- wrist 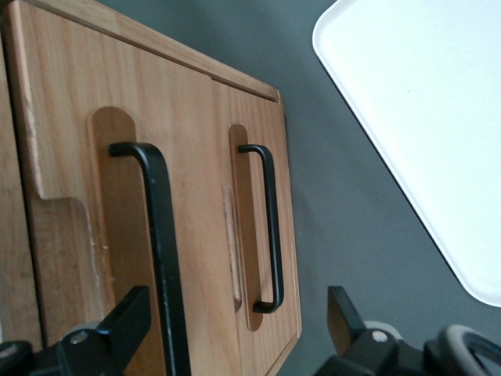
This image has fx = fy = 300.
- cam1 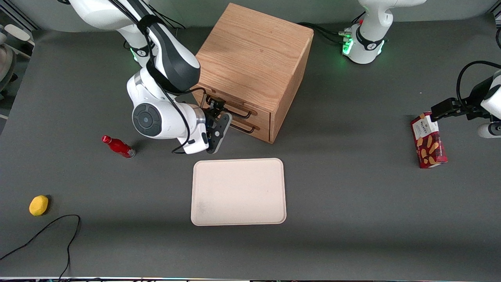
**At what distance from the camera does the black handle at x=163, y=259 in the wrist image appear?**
15.8 cm

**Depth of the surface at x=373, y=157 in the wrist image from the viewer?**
36.5 cm

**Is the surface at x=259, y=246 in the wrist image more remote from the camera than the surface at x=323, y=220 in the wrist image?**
No

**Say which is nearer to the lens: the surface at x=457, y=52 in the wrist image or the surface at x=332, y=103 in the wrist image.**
The surface at x=457, y=52 in the wrist image

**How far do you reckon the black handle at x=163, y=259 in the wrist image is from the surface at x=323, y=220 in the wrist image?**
28.3 cm

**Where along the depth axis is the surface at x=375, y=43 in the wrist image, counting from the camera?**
35.1 cm

